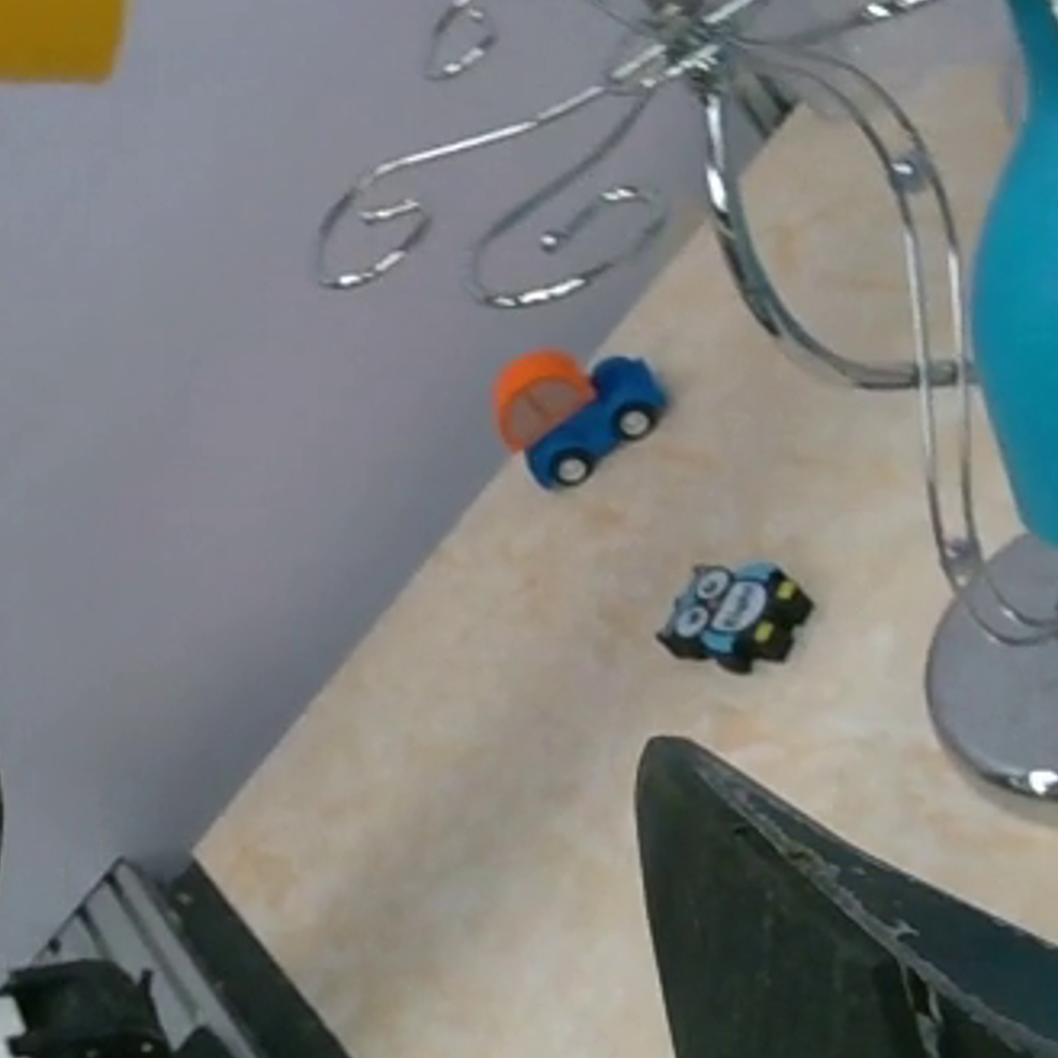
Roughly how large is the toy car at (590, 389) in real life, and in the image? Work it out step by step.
True size ≈ 9.7 cm
Edge pixels: (509, 449), (634, 358)
Size in the image = sqrt((634 - 509)^2 + (449 - 358)^2) = 155 px
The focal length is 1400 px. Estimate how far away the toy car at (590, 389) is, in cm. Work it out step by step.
Distance from the camera = focal length * true size / size in the image = 1400 * 9.7 / 155 = 87.6 cm
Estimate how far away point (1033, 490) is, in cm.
36.3
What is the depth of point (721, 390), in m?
0.841
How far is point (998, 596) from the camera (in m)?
0.574
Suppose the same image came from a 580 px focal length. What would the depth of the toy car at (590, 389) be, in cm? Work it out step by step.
Distance from the camera = focal length * true size / size in the image = 580 * 9.7 / 155 = 36.3 cm
